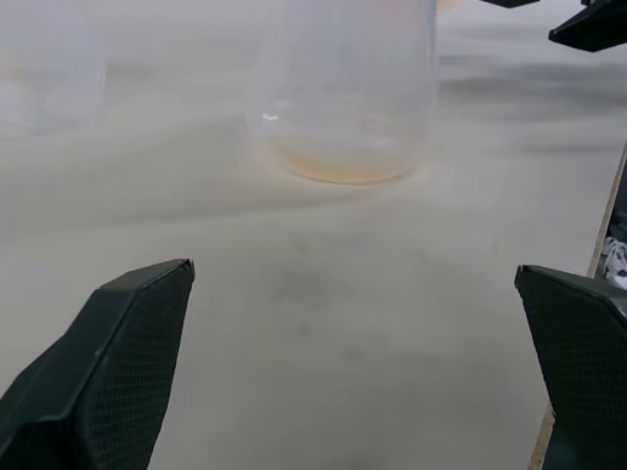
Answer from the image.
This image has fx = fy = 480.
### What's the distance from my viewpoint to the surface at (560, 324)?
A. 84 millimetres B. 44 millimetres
A

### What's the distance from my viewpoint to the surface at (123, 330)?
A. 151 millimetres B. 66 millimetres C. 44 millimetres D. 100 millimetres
B

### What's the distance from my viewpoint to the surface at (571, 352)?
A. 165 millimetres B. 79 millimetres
B

